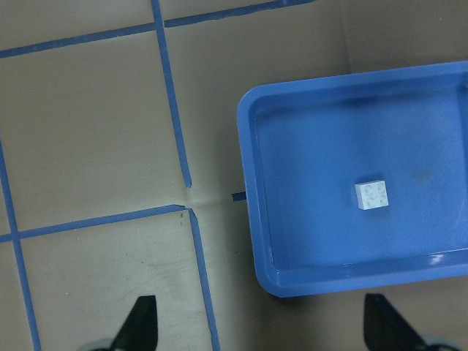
Looking down the gripper's axis, the fingertips are behind the block @ (371, 193) by 27.0 centimeters.
The lateral correction needed for the block @ (371, 193) is to the right.
